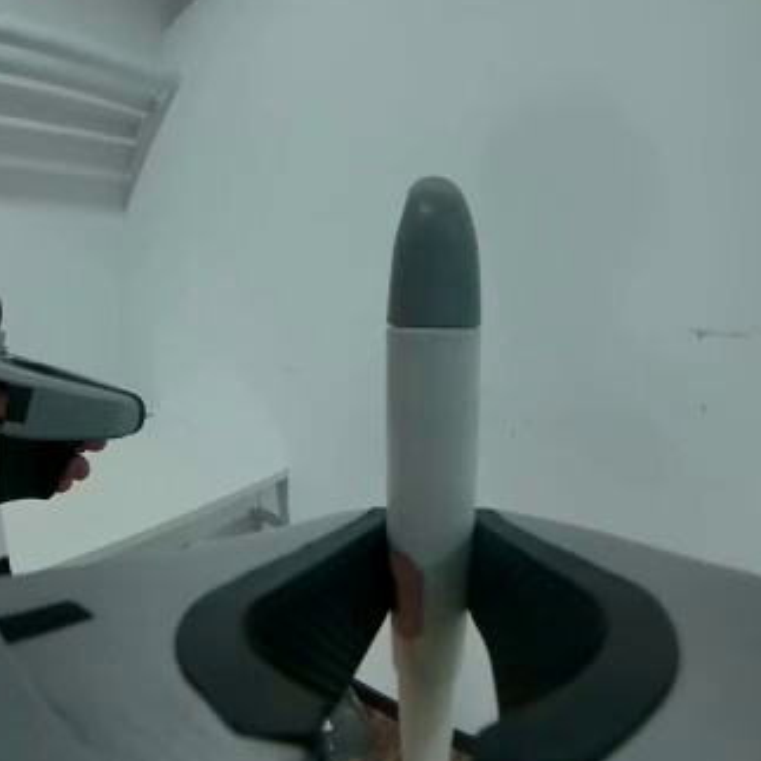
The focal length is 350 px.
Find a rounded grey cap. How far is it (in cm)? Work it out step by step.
Position in the image: (437, 262)
Edge pixels: (394, 253), (477, 253)
Size in pixels = 477 - 394 = 83 px
Real size ~ 2.0 cm
Depth = focal length * real size / size in pixels = 350 * 2.0 / 83 = 8.4 cm
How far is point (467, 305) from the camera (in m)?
0.09
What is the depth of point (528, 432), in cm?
52.8
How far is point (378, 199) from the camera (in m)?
0.63
